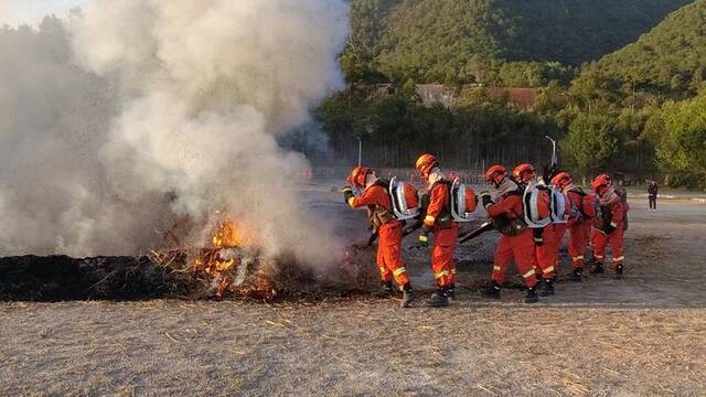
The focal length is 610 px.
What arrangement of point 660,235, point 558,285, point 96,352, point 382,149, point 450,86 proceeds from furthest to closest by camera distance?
point 450,86 > point 382,149 > point 660,235 > point 558,285 > point 96,352

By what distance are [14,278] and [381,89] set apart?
53808 mm

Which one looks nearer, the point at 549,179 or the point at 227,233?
the point at 227,233

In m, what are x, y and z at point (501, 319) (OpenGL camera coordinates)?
(1.81, -1.48, -7.46)

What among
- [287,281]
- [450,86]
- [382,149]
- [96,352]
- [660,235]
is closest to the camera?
[96,352]

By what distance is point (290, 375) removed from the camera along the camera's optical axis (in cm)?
528

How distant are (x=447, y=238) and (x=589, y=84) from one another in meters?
68.6

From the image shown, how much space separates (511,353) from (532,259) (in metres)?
2.75

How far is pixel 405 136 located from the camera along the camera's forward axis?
162 ft

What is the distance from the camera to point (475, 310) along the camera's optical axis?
7.91m

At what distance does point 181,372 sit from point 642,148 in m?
52.9

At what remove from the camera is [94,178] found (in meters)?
10.4

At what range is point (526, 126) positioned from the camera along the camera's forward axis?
51812 mm

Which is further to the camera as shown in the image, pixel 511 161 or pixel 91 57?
pixel 511 161

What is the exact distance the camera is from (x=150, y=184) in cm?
976

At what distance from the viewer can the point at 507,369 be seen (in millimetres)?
5578

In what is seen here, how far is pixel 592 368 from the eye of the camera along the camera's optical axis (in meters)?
5.65

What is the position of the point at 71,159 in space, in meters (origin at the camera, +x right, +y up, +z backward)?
(-4.83, 0.67, -10.45)

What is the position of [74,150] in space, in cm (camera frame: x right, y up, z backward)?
(-479, 83, -1049)

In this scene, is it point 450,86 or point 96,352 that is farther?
point 450,86

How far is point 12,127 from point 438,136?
4169 centimetres

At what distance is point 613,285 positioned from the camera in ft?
32.8

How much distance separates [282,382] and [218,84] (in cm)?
565
